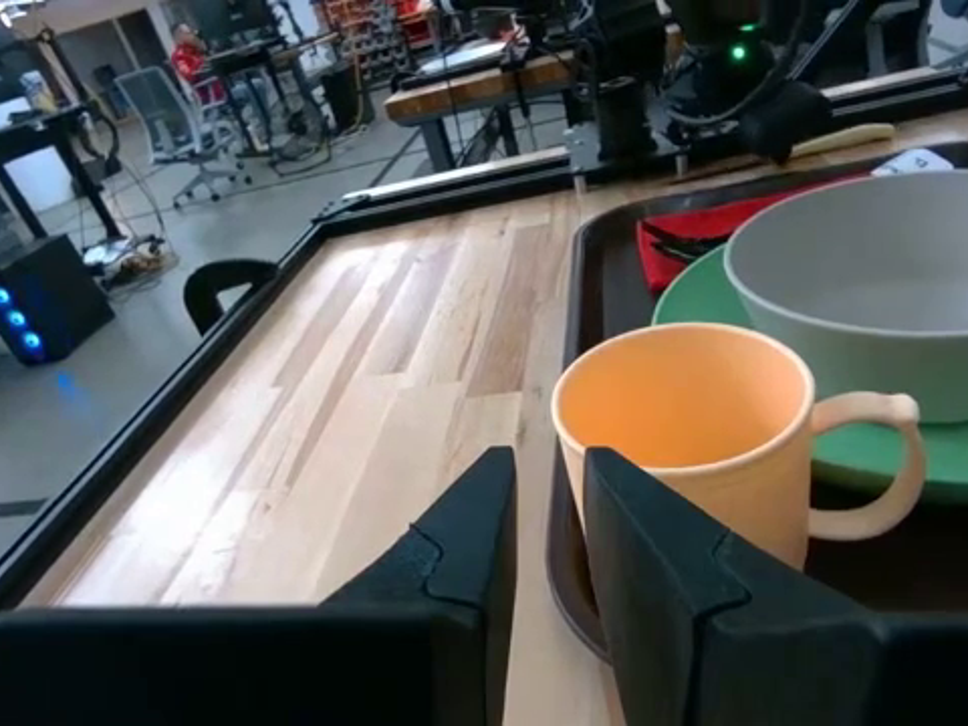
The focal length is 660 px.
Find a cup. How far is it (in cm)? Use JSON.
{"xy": [688, 394], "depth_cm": 25.3}
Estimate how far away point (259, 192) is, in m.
4.642
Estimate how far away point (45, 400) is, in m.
2.832
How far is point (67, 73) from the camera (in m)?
3.702
